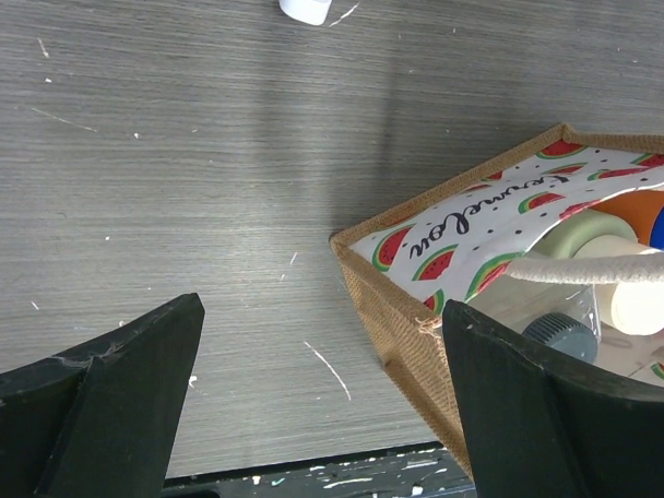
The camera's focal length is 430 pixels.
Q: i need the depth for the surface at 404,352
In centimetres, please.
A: About 28.7 centimetres
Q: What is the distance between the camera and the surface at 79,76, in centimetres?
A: About 26.0 centimetres
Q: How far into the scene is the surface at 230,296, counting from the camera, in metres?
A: About 0.329 metres
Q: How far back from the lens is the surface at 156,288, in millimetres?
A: About 312 millimetres
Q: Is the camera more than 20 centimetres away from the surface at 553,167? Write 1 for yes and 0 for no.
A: 1
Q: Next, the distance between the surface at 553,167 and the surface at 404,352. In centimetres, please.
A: About 16.6 centimetres
